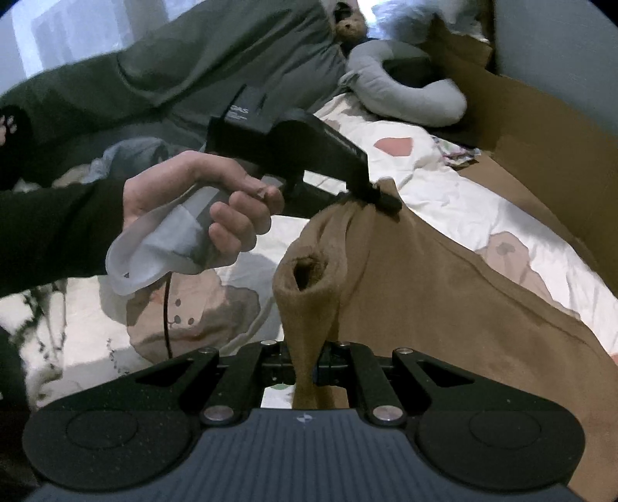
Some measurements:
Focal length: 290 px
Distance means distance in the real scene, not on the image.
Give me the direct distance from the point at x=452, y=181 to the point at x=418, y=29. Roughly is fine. 0.46 m
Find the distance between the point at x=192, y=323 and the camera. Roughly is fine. 0.37 m
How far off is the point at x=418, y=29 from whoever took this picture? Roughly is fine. 0.52 m
